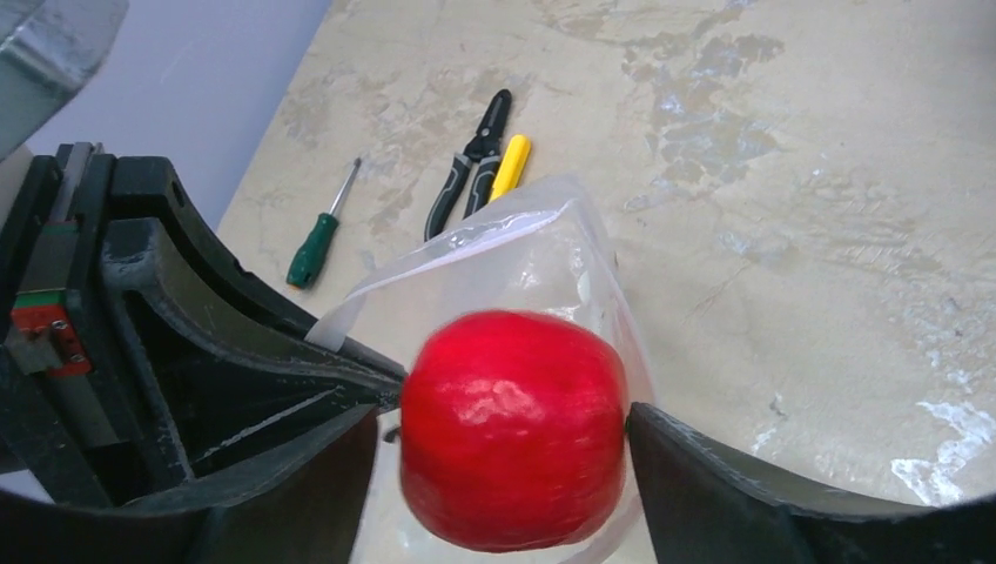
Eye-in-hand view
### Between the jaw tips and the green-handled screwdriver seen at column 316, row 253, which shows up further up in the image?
the green-handled screwdriver seen at column 316, row 253

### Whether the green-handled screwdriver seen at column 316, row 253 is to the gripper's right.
no

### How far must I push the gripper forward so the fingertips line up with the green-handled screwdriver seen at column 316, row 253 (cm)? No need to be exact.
about 34 centimeters

